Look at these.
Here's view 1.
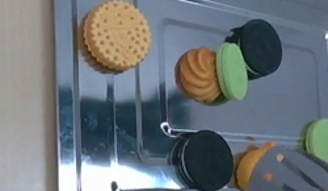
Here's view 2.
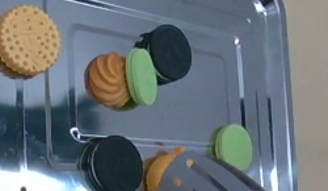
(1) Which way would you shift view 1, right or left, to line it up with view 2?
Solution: left
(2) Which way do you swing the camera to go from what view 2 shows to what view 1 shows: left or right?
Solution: left
